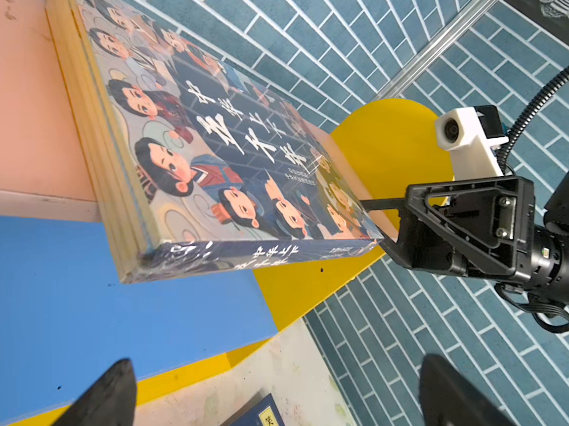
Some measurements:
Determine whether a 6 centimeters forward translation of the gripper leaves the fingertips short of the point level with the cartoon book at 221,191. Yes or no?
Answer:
yes
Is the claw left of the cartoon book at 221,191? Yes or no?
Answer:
no
